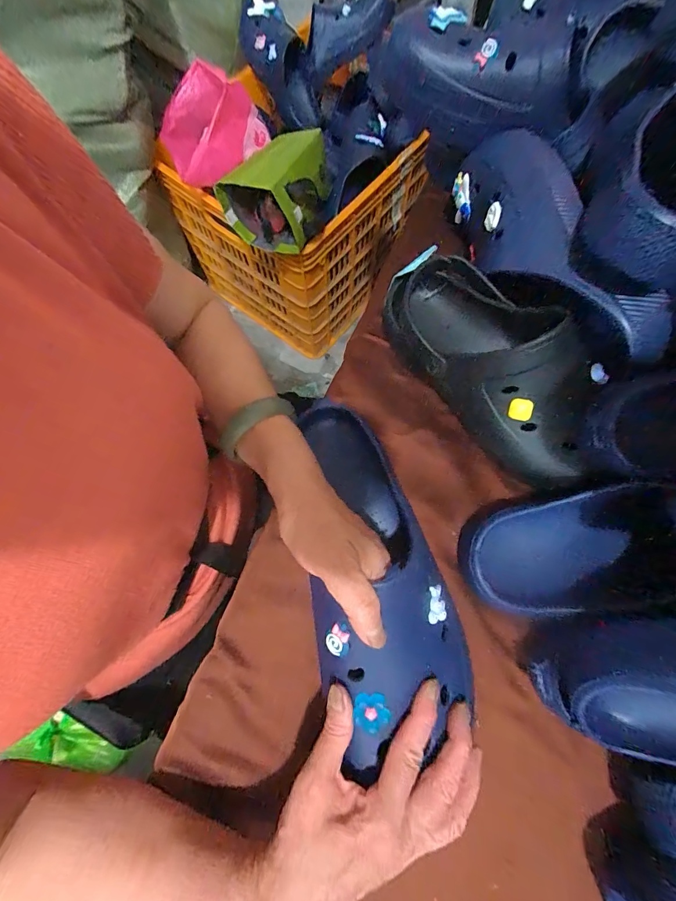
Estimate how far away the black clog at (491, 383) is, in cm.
34.8
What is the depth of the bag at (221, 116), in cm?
69.5
